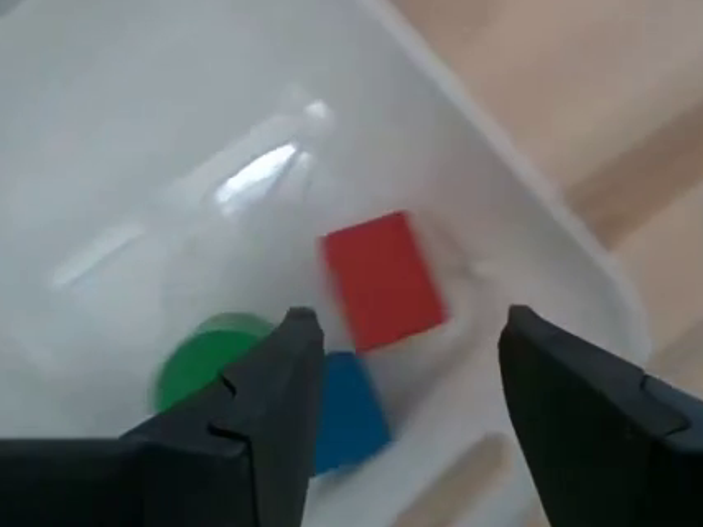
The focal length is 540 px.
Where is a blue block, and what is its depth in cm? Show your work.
Location: (353, 437)
Edges: (351, 463), (362, 364)
Size in the image = √((362 − 351)² + (463 − 364)²) = 100 px
Actual size ≈ 3.0 cm
Depth = focal length × actual size / size in the image = 540 × 3.0 / 100 = 16.2 cm
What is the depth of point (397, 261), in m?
0.17
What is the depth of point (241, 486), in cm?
5.6
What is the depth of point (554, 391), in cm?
8.0
